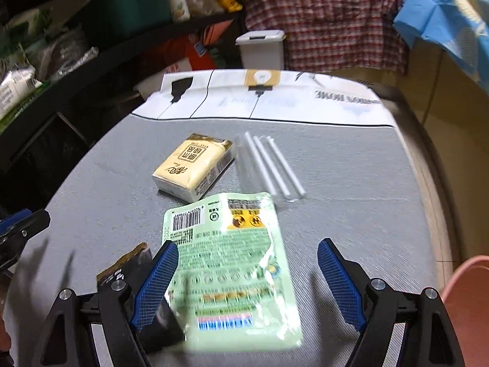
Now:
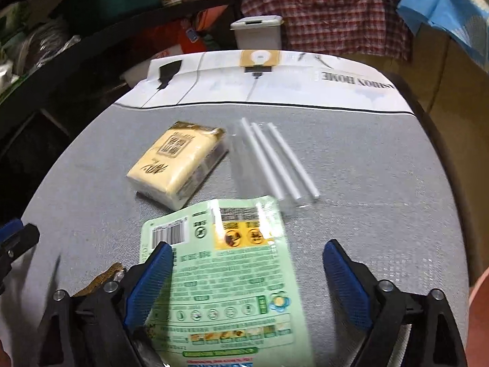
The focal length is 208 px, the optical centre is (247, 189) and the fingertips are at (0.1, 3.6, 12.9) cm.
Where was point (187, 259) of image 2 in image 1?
[202, 235]
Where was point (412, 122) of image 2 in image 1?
[391, 134]
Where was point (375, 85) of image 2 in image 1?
[363, 102]
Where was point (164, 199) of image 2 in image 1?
[184, 194]
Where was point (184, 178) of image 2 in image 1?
[201, 178]
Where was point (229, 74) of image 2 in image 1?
[235, 92]
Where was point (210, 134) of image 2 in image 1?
[221, 144]
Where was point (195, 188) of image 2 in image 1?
[208, 186]
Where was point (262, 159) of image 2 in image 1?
[260, 165]
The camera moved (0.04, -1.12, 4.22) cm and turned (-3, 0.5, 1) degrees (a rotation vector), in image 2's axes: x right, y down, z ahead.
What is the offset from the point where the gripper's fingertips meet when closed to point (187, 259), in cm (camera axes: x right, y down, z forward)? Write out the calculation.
In image 1: (202, 235)
Lens distortion: small
Corrected for the turn = (202, 235) rotated by (3, -0.5, -1) degrees = (201, 225)
Parallax in y = 225 - 259 = -34 px
Pixels from centre = 225 - 189 = 36 px
Depth = (focal length * move down - pixels from centre * move ahead) / parallax = (208 * (-1.12) - 36 * 4.22) / (-34) = (-232.96 - 151.92) / (-34) = -384.88 / (-34) = 11.3 cm
Right of the camera ≈ -3.5 cm
Down from the camera ≈ 4.1 cm
From the fingertips = (right, down, depth) - fingertips = (-3.5, 4.1, 11.3) - (0.1, 3.6, 12.9) = (-3.6, 0.5, -1.6) cm
Between the fingers? maybe
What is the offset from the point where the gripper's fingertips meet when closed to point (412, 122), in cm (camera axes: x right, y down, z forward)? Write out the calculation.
In image 1: (391, 134)
Lens distortion: too large to triangulate
Estimated depth ≈ 16.2 cm
Right of the camera ≈ 17.8 cm
Down from the camera ≈ -7.2 cm
From the fingertips = (right, down, depth) - fingertips = (17.8, -7.2, 16.2) - (0.1, 3.6, 12.9) = (17.7, -10.8, 3.3) cm
Between the fingers? no
